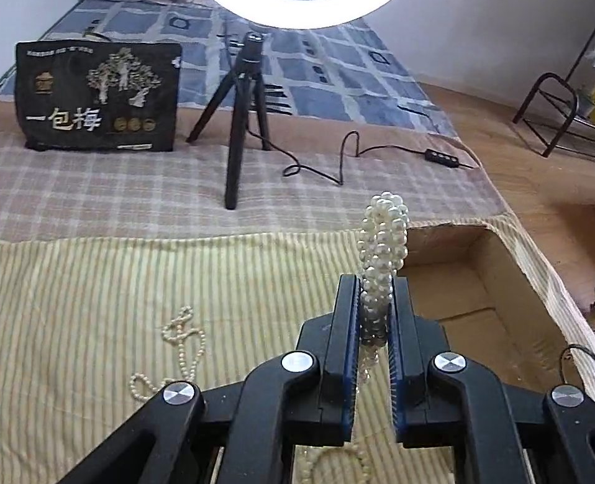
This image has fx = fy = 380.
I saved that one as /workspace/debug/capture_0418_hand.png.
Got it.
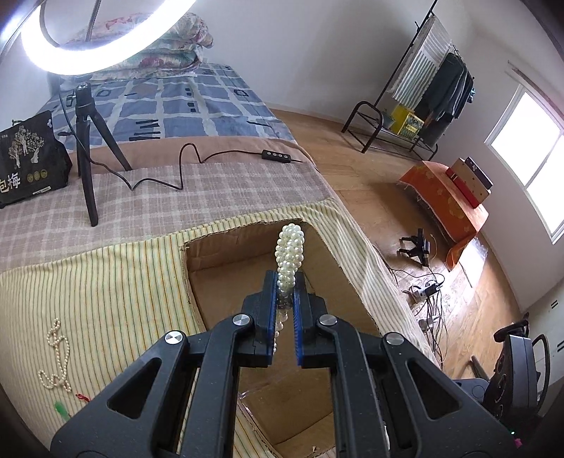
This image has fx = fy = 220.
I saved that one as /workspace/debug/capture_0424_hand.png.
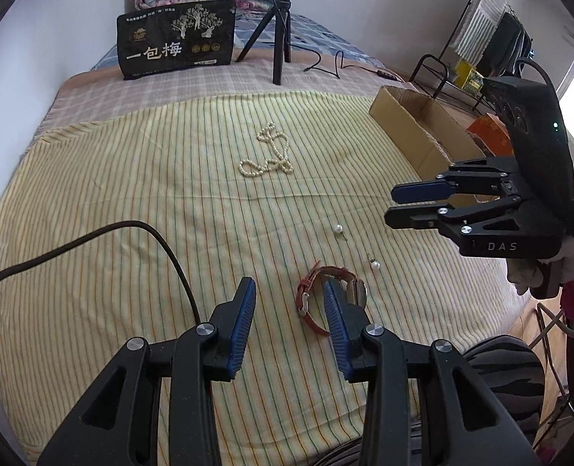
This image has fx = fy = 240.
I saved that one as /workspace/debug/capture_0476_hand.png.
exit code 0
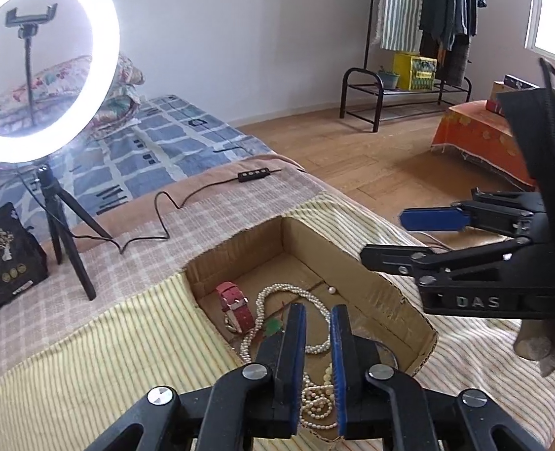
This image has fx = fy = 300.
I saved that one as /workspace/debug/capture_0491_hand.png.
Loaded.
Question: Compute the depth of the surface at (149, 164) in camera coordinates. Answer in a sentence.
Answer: It's about 76.5 cm away.

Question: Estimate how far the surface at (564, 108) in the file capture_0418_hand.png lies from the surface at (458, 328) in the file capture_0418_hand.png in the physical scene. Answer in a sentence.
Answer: My estimate is 185.3 cm.

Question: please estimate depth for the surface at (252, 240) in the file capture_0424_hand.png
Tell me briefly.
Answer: Roughly 26.9 cm from the viewpoint.

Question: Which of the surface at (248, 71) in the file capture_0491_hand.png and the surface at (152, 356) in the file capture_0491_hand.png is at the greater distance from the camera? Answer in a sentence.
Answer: The surface at (248, 71) in the file capture_0491_hand.png is further away.

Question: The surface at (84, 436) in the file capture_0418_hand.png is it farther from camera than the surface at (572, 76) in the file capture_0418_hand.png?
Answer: no

